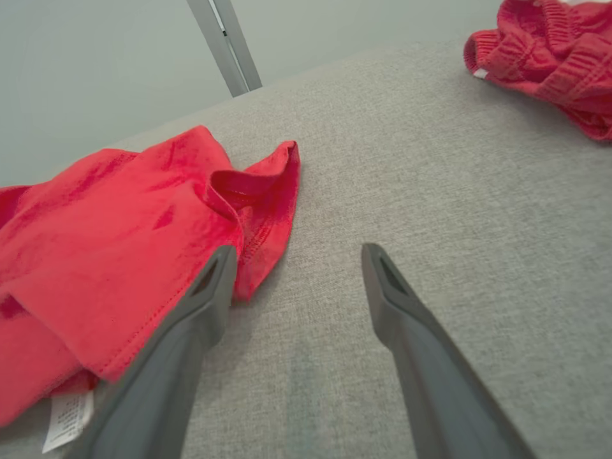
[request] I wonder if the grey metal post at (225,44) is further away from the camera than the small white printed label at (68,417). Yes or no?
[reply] yes
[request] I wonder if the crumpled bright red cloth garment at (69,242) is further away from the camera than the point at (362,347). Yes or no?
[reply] yes
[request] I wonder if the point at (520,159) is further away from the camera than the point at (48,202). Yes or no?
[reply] no
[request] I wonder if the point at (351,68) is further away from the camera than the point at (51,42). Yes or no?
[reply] no
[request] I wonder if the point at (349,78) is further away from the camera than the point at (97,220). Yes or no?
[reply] yes
